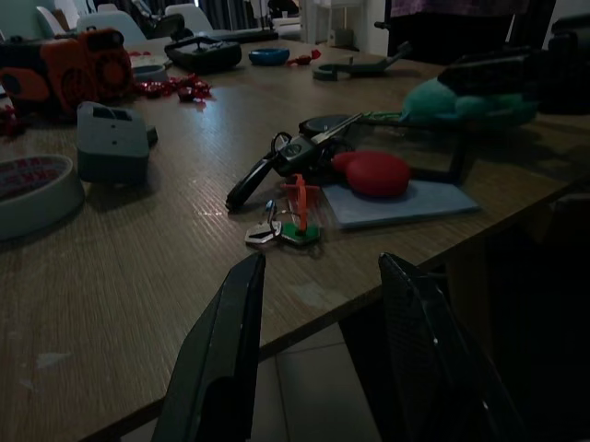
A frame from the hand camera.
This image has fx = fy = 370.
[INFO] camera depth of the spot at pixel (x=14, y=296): 21.0 centimeters
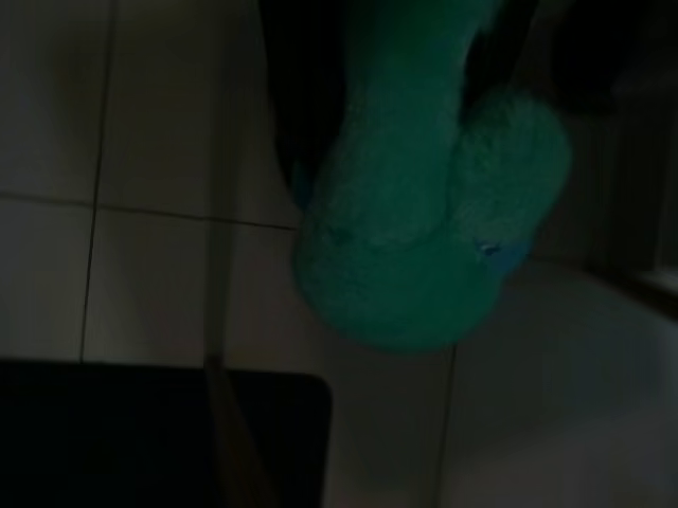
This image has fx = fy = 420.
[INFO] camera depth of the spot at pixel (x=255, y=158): 56.9 centimeters
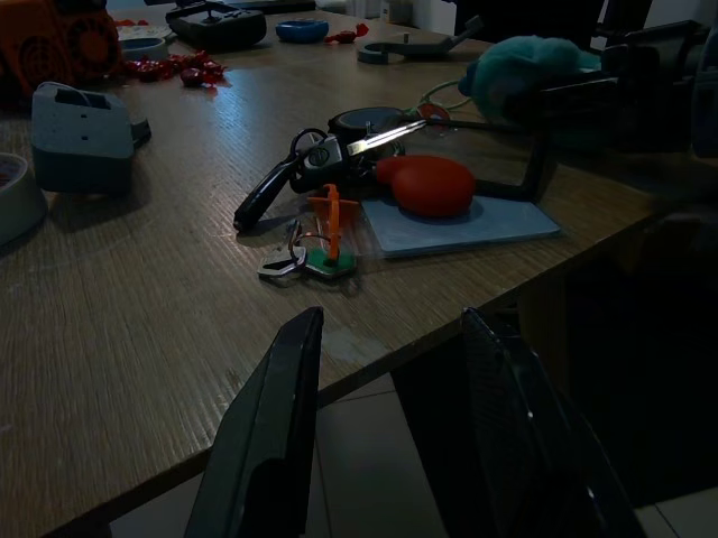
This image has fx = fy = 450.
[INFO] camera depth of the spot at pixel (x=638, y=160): 31.6 centimeters
